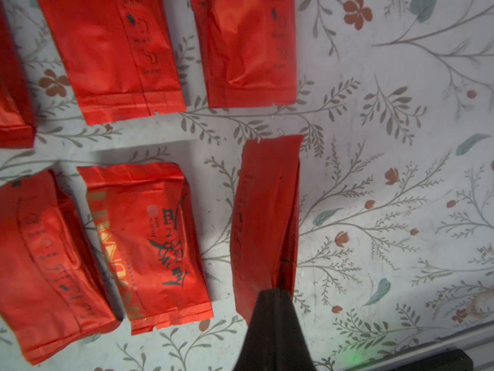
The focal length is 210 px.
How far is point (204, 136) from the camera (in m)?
0.132
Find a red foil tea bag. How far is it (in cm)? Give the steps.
Location: (112, 37)
Endpoints: (65, 65), (170, 42)
Size in the image = √((170 − 65)² + (65 − 42)²) = 107 px
Actual size ≈ 5.4 cm
Depth = focal length × actual size / size in the image = 210 × 5.4 / 107 = 10.6 cm
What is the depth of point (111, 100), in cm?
11.4
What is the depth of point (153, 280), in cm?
12.8
